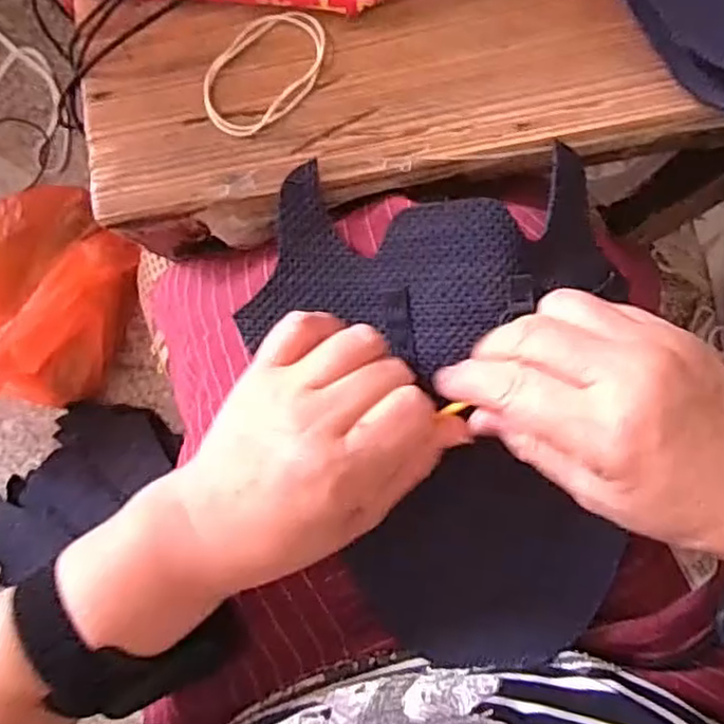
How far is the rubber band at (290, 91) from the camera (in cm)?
34.7
